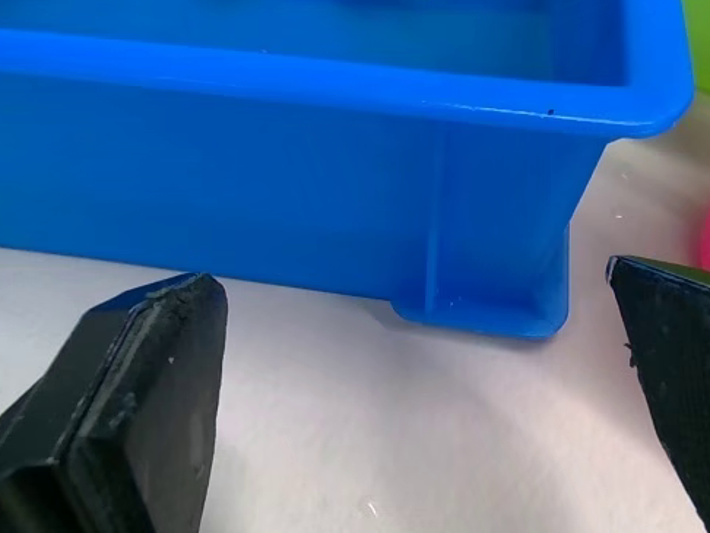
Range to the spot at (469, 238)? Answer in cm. about 14.3 centimetres
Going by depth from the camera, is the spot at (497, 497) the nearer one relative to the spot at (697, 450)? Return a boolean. false
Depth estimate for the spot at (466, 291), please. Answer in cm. about 16.5 centimetres
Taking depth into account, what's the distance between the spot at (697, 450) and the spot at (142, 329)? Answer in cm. about 7.3 centimetres
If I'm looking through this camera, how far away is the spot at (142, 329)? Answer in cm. about 7.0 centimetres
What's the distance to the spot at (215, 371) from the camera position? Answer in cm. about 9.2 centimetres
